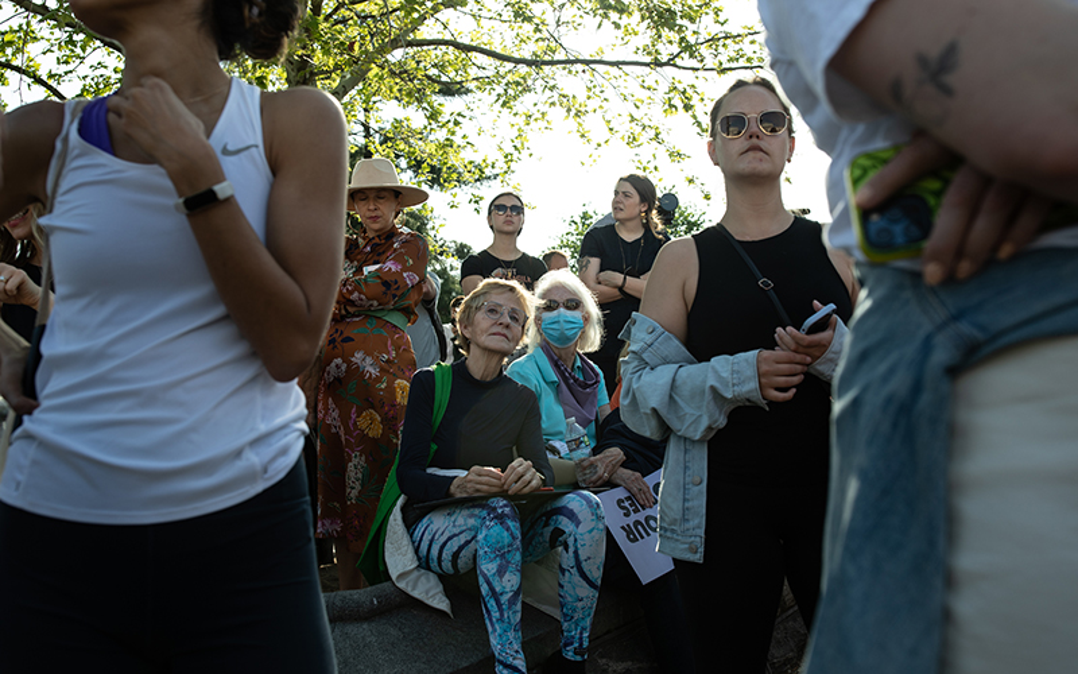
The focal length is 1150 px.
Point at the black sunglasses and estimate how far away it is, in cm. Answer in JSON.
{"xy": [762, 120], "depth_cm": 249.4}
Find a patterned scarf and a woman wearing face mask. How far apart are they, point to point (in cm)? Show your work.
Patterned scarf: at (576, 388), depth ≈ 383.1 cm
Woman wearing face mask: at (570, 375), depth ≈ 383.5 cm
Difference in the image plane ≈ 4.8 cm
Depth difference = 383.5 − 383.1 = 0.4 cm
Straight-line distance = √(difference in the image plane² + depth difference²) = √(4.8² + 0.4²) = 4.8 cm
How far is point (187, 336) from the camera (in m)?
1.817
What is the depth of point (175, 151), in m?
1.789
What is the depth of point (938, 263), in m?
1.555
